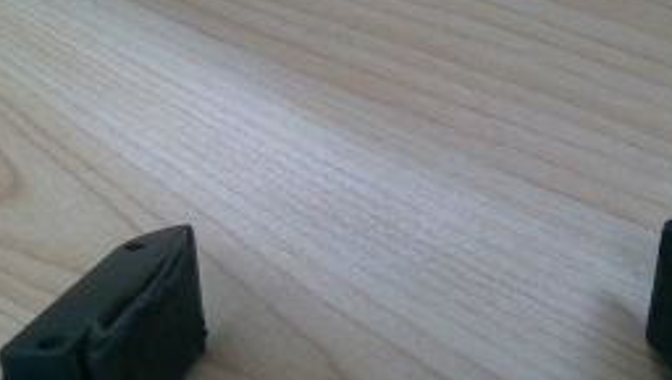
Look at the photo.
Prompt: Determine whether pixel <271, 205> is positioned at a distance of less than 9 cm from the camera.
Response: no

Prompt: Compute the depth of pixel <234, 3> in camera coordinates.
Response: Roughly 14.7 cm.

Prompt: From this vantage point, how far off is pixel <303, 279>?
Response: Approximately 10.8 cm.

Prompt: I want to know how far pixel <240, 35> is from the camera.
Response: Approximately 14.1 cm.

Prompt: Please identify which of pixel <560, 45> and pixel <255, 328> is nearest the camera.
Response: The nearer one is pixel <255, 328>.

